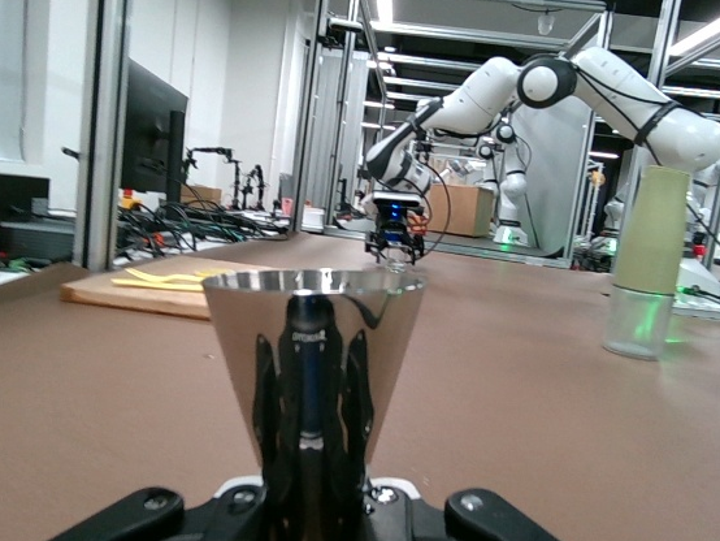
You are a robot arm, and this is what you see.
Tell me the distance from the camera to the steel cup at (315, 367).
I'd estimate 10 cm.

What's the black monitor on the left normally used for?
Displaying a computer's output

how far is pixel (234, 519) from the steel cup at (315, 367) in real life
I get 4 cm.

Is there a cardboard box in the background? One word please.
Yes

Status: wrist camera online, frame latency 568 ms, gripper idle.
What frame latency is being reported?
568 ms

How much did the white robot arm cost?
I can't tell its price from the photo.

